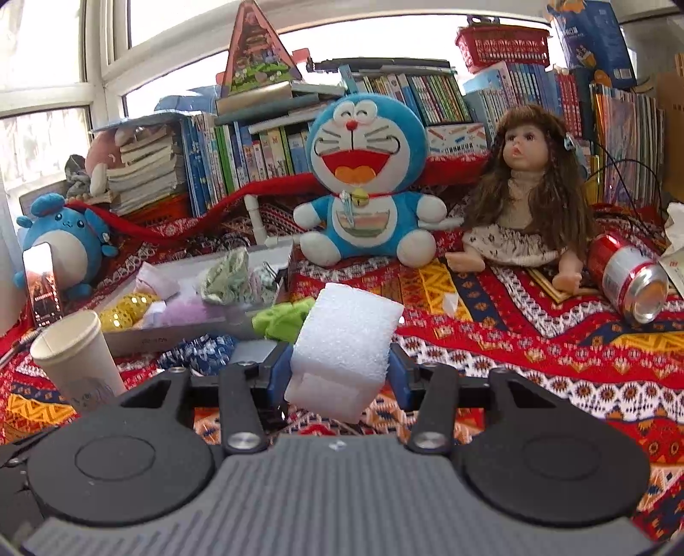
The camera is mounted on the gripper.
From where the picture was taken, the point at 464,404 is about 9 centimetres away.
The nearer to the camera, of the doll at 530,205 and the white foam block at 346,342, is the white foam block.
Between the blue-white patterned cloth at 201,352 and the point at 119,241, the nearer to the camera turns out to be the blue-white patterned cloth at 201,352.
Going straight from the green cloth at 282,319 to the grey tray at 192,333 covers 12 centimetres.
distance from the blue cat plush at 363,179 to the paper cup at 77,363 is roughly 38 centimetres
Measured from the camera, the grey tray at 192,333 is 30 centimetres away.
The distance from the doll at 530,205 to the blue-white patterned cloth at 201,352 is 41 centimetres.
